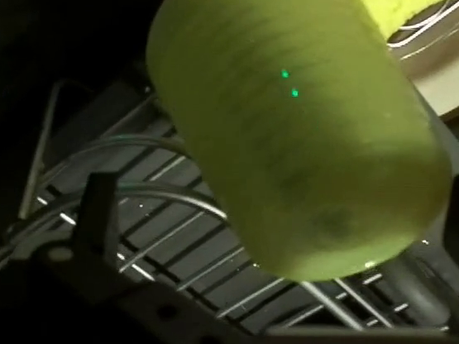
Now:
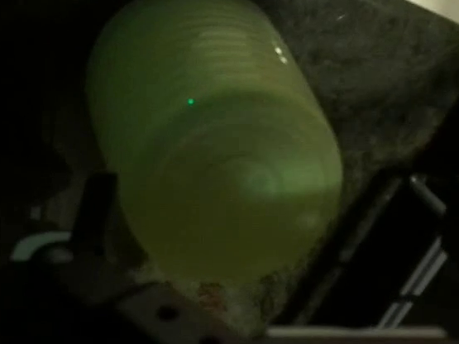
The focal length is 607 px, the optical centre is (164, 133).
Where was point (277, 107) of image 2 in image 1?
moved
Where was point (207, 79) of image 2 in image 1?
moved
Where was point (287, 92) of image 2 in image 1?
moved
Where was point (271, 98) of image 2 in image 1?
moved
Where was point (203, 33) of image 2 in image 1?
moved
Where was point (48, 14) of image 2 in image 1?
out of view
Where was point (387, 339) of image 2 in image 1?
on the gripper
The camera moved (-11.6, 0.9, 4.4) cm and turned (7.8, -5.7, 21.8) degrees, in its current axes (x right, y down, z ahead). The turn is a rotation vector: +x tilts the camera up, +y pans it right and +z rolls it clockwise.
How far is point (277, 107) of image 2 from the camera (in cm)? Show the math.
Match in image 1: it moved, so can't triangulate
Depth by eye ~ 14.7 cm
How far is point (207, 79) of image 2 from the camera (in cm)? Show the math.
Match in image 1: it moved, so can't triangulate
Depth by eye ~ 15.2 cm
